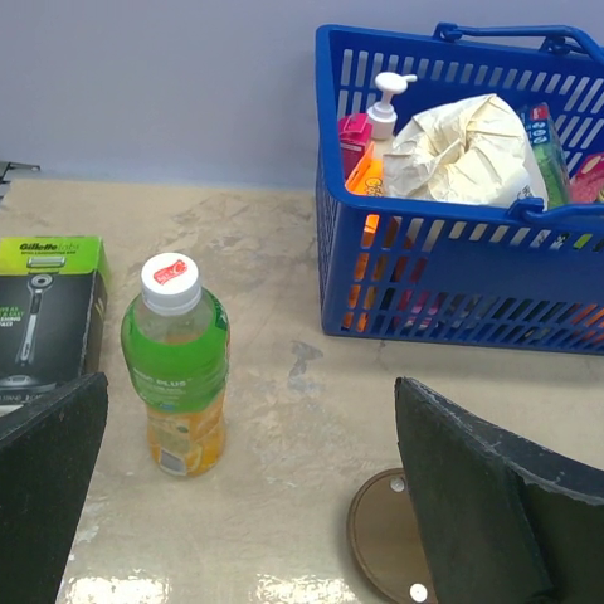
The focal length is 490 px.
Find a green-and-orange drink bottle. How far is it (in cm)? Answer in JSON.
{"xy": [174, 334], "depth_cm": 25.8}
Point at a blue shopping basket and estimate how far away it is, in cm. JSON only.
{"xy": [524, 276], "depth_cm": 40.4}
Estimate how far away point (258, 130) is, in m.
0.602
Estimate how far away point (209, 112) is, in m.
0.586
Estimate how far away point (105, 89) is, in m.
0.563
